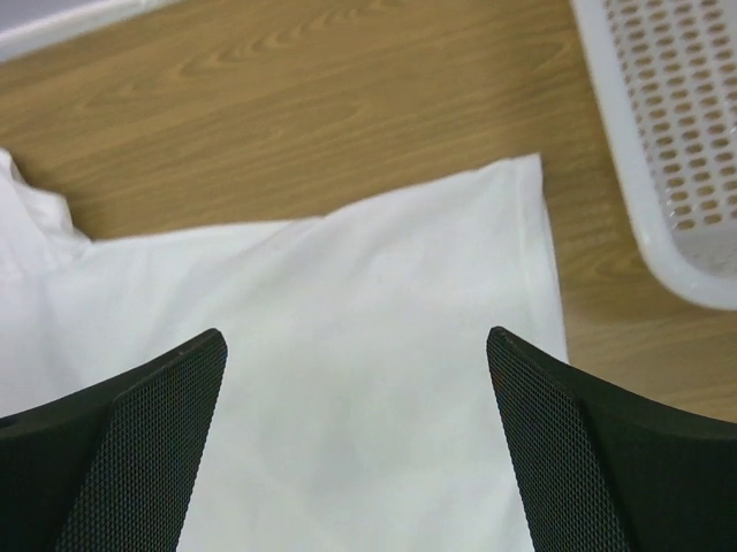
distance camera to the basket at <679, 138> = 295 millimetres
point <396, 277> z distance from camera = 326 millimetres
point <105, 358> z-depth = 362 millimetres
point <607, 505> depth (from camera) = 73 millimetres
